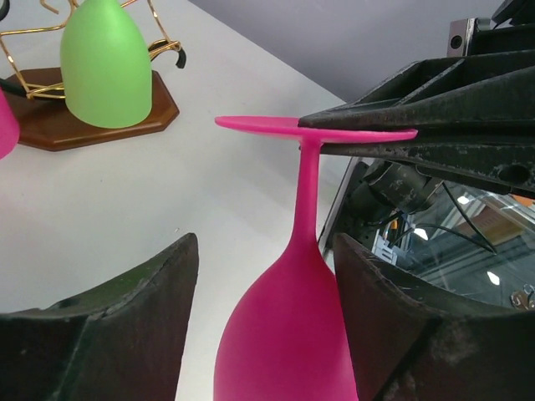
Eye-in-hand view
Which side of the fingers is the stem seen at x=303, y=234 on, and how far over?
right by 16 mm
